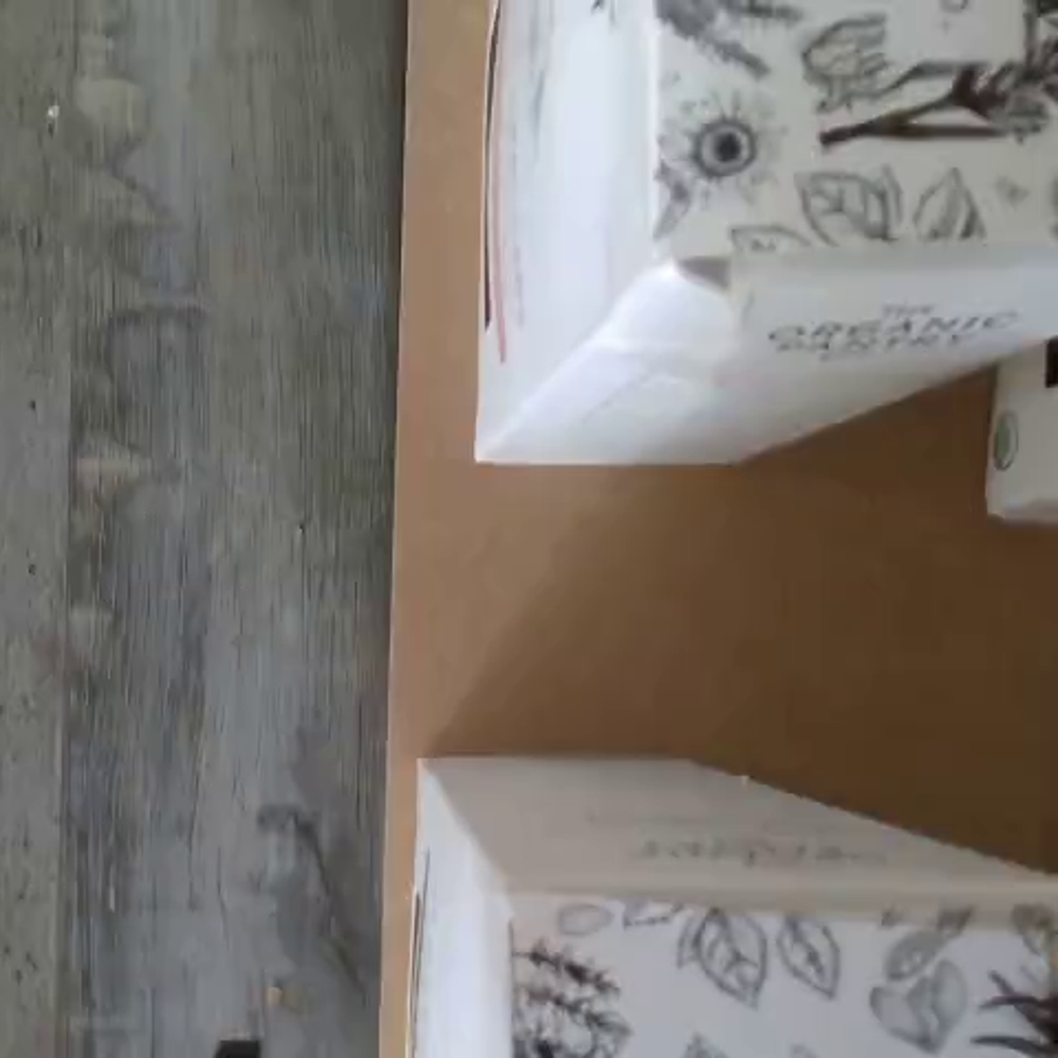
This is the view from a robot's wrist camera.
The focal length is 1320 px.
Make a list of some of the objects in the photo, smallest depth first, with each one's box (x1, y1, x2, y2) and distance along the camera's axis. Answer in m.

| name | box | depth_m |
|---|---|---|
| white printed box | [410, 758, 1058, 1058] | 0.139 |
| white printed box | [476, 0, 1058, 463] | 0.145 |
| brown cardboard sheet | [381, 0, 1058, 1058] | 0.327 |

